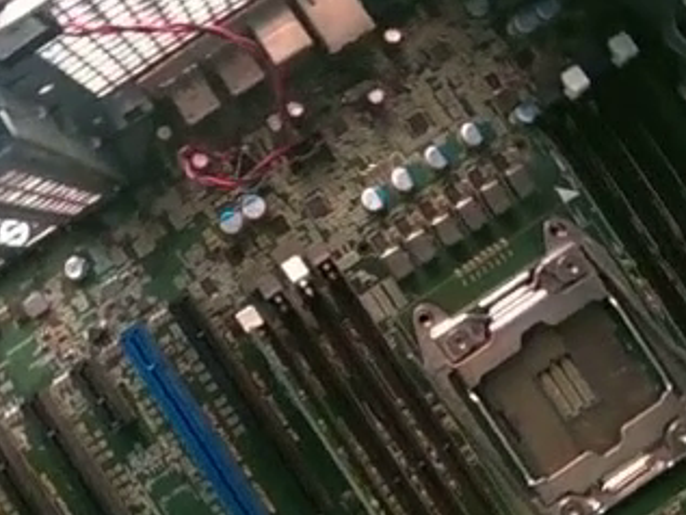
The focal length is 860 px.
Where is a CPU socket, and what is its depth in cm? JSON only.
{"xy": [561, 375], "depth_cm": 30.2}
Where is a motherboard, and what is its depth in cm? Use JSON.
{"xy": [412, 295], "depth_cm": 30.3}
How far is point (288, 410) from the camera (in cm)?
30.2
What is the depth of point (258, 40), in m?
0.281
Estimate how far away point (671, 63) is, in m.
0.301
